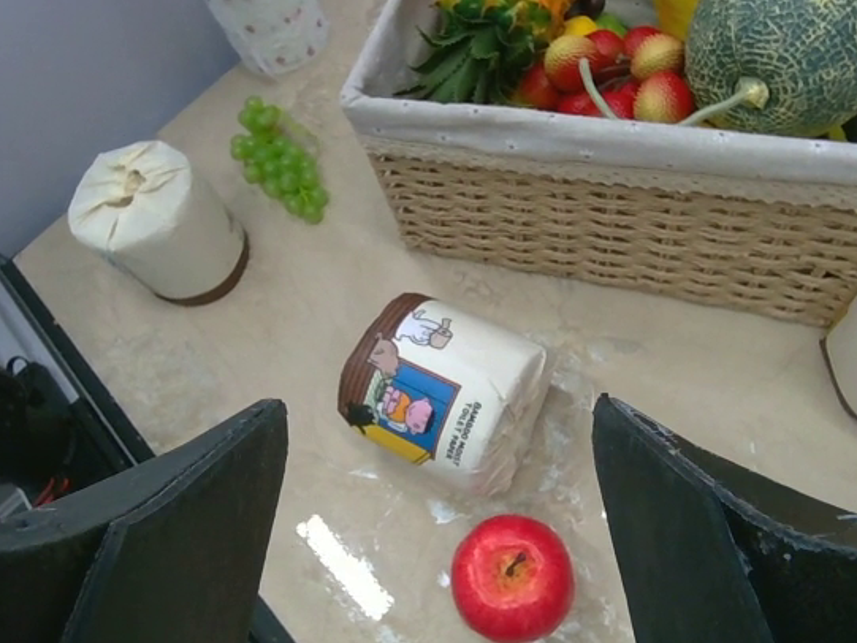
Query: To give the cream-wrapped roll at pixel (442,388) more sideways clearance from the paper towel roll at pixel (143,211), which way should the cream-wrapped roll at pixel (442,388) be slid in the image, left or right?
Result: right
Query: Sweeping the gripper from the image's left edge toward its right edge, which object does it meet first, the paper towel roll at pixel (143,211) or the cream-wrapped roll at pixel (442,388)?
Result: the paper towel roll
